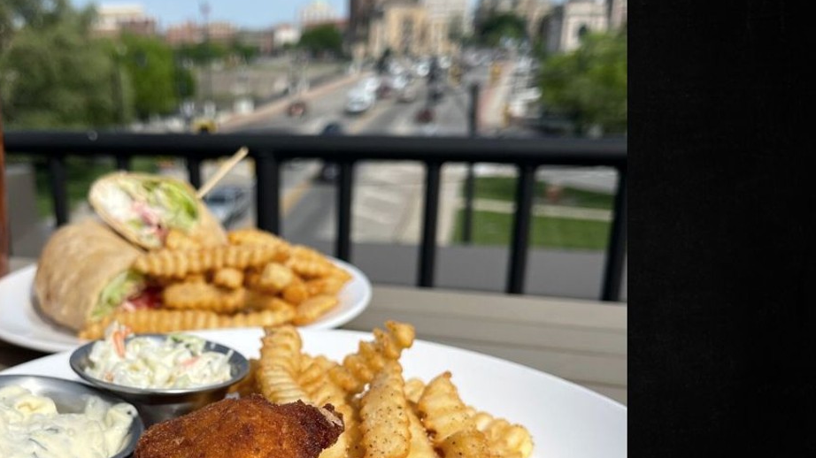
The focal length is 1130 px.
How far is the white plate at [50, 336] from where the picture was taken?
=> Roughly 0.603 meters.
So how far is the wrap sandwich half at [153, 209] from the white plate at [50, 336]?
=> Roughly 0.165 meters.
